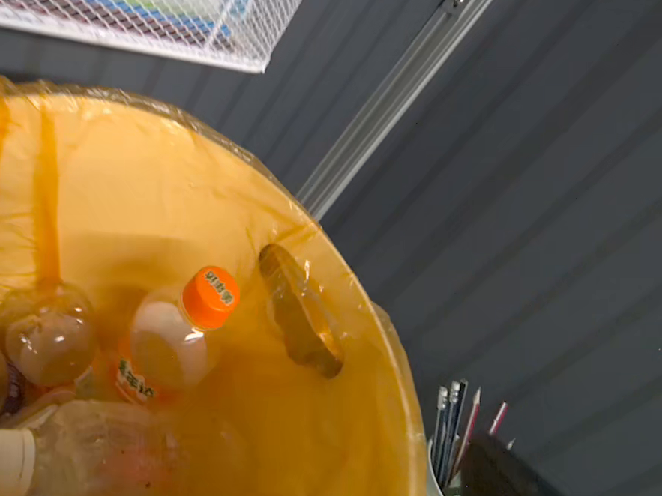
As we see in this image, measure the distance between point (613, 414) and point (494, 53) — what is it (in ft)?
1.247

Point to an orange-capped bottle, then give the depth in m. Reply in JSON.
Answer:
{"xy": [180, 342], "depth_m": 0.322}

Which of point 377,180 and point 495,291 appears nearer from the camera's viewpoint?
point 495,291

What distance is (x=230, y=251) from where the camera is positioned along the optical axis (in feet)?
1.156

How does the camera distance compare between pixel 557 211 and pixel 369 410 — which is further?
pixel 557 211

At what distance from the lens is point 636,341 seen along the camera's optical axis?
603mm

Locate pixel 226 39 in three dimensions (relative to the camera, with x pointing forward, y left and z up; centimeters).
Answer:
(28.0, 6.1, 11.4)

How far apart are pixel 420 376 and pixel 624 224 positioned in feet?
0.972

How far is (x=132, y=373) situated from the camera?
0.332 metres

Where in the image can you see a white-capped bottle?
(64, 465)

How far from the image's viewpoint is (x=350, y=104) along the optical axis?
68.7 cm

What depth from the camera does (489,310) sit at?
26.90 inches

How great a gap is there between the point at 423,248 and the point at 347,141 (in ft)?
0.559

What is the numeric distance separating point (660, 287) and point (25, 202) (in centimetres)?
58.2

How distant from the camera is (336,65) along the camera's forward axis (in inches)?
23.53

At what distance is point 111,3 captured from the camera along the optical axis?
0.230 meters

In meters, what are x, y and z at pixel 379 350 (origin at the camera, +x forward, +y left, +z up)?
(0.294, -0.022, -0.049)

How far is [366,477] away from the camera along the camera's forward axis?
0.264 meters
